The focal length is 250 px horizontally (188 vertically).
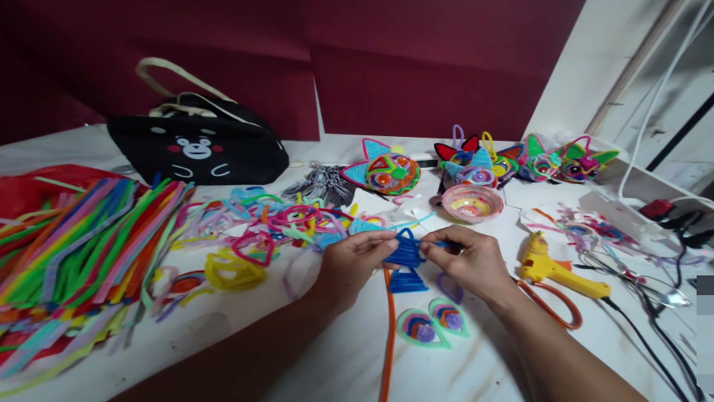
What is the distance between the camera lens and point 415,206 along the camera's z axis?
1.492 ft

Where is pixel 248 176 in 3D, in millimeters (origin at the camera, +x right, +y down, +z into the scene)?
(-215, -69, 588)

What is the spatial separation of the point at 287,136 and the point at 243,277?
0.416 meters

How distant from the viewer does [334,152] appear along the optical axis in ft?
2.203

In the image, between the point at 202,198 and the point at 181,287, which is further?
the point at 202,198

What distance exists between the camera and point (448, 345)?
0.826ft

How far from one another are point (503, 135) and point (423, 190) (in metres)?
0.297

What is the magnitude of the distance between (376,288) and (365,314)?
1.61 inches

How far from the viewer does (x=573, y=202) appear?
1.408 feet

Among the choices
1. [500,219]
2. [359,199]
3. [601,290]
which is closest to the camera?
[601,290]

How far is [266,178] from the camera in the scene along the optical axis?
593mm

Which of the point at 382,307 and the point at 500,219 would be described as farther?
the point at 500,219

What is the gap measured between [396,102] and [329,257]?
1.630ft

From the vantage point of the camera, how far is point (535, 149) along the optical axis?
1.632ft

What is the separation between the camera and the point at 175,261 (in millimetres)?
418

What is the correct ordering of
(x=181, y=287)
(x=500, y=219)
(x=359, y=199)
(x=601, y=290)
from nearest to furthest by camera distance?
(x=601, y=290) → (x=181, y=287) → (x=500, y=219) → (x=359, y=199)

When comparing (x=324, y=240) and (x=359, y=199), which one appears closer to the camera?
(x=324, y=240)

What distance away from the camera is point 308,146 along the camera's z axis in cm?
67.9

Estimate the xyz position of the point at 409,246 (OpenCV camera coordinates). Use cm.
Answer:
(6.5, 7.4, 30.3)

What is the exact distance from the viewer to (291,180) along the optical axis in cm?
61.0

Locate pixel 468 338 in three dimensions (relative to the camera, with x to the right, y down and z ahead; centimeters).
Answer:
(12.2, 20.3, 25.5)

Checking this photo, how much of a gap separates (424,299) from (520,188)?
404mm

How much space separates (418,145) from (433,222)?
0.283 meters
